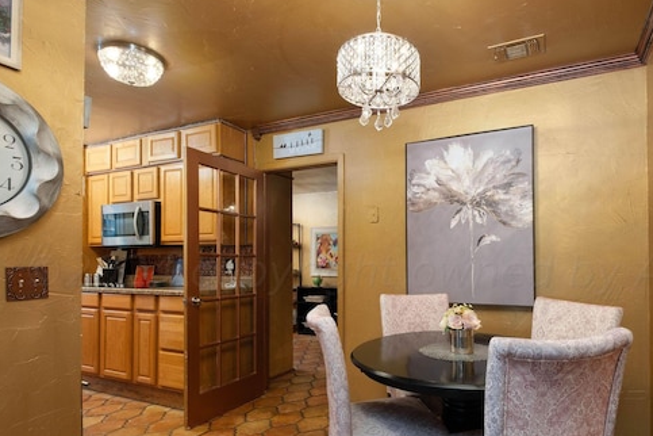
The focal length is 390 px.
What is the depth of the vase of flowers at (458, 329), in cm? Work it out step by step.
Opposite edges: (460, 303), (460, 355)
Real size ≈ 23.5 cm
Apparent size = 355 − 303 = 52 px
Distance from the camera = focal length × real size / apparent size = 390 × 23.5 / 52 = 176.2 cm
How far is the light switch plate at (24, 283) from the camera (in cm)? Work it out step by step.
Opposite edges: (5, 283), (48, 283)
Real size ≈ 16.1 cm
Apparent size = 48 − 5 = 43 px
Distance from the camera = focal length × real size / apparent size = 390 × 16.1 / 43 = 146.0 cm
